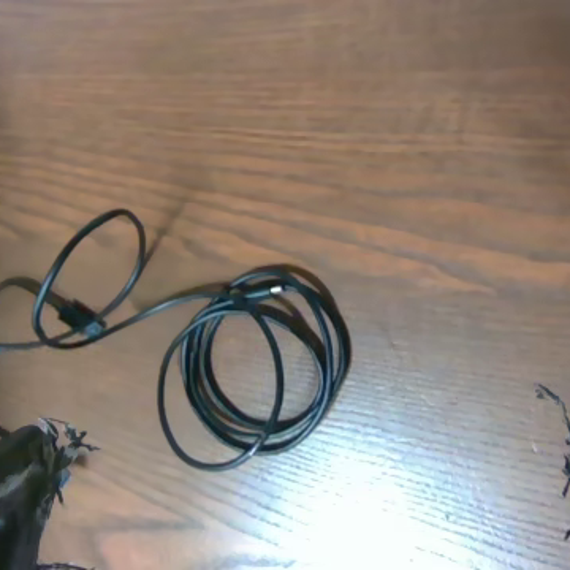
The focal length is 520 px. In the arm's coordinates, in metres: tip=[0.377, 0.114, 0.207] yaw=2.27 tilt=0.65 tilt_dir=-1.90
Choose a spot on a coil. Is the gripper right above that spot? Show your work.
Coil: pixel (197, 387)
Going straight down, the gripper lands at: (440, 385)
Error right in the picture ≈ -0.161 m
Error up in the picture ≈ -0.005 m
Picture right, in the arm's axes = (cos(yaw), sin(yaw)) = (cos(2.27), sin(2.27)) = (-0.644, 0.765)
Picture up, in the arm's axes = (-sin(yaw), cos(yaw)) = (-0.765, -0.644)
Move = error right × picture right + error up × picture up = -0.161 × (-0.644, 0.765) + (-0.005) × (-0.765, -0.644) = (0.108, -0.120) m
Target = tip + move = (0.377, 0.114) + (0.108, -0.120) = (0.485, -0.006) m
Distance to move = √(0.108² + (-0.120)²) = 0.161 m
Lined up (within 0.02 m)? 0.161 ≥ 0.02, so no
